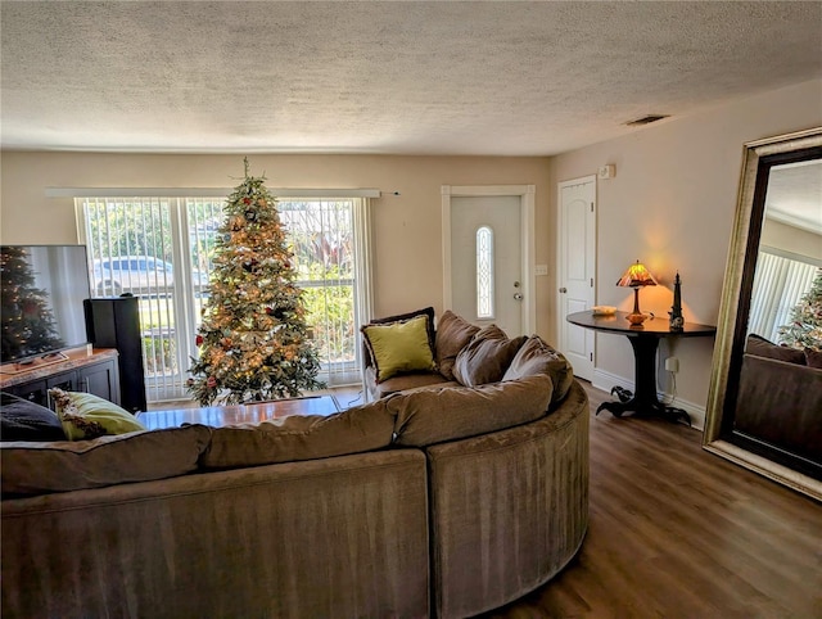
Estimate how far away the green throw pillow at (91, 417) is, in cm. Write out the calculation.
Endpoints: (55, 413), (145, 429)
Physical size: about 34.5 cm
Apparent size = sqrt((145 - 55)^2 + (429 - 413)^2) = 91 px
Focal length: about 530 px
Depth = focal length * physical size / apparent size = 530 * 34.5 / 91 = 200.9 cm
